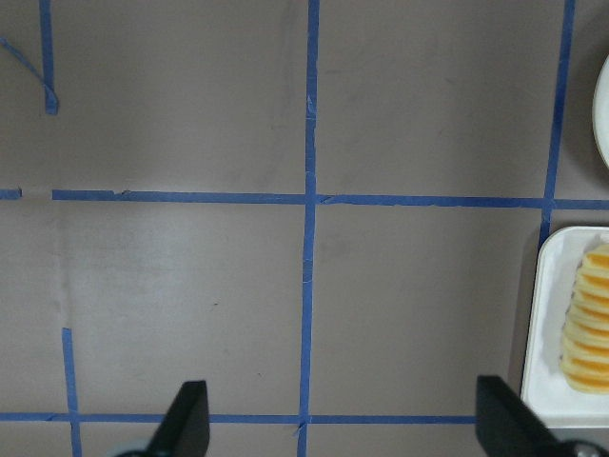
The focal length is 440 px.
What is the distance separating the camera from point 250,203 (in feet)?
1.431

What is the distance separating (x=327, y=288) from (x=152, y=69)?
27.0 cm

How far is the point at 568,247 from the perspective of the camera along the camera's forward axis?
45.0 centimetres

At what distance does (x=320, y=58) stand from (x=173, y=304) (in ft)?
0.925

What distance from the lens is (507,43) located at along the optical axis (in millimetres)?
414

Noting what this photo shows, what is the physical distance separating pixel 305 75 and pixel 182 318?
0.271 meters

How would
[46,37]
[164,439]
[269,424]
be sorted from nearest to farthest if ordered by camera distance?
[164,439], [46,37], [269,424]

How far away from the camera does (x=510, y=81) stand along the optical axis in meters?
0.421

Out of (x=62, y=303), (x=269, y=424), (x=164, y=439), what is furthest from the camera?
(x=269, y=424)

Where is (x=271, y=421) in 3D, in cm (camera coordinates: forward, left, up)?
(48.2, 3.8, -21.0)

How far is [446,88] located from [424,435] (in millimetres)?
369

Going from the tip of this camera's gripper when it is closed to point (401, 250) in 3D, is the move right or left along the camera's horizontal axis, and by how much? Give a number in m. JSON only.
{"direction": "right", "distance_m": 0.084}

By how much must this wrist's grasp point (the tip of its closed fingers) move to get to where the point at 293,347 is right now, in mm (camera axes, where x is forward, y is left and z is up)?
(306, 25, -68)

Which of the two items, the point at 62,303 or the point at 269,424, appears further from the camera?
the point at 269,424

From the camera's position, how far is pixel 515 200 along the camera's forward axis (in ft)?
1.453

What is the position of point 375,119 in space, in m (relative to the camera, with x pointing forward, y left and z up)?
(0.424, -0.066, 0.104)

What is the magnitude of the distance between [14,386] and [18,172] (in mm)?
227

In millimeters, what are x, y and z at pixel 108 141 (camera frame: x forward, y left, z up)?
(421, 188, 83)

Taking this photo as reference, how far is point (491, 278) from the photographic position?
458 mm

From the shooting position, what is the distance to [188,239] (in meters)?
0.441

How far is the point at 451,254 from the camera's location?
0.452 meters

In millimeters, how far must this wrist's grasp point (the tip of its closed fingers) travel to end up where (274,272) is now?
294

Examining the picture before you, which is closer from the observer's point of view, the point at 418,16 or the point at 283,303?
the point at 418,16

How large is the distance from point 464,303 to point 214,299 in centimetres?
26.0

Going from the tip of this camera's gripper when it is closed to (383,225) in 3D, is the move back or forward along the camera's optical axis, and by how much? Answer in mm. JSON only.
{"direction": "forward", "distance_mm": 284}

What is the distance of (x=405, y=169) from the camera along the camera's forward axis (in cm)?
43.4

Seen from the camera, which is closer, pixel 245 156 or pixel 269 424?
pixel 245 156
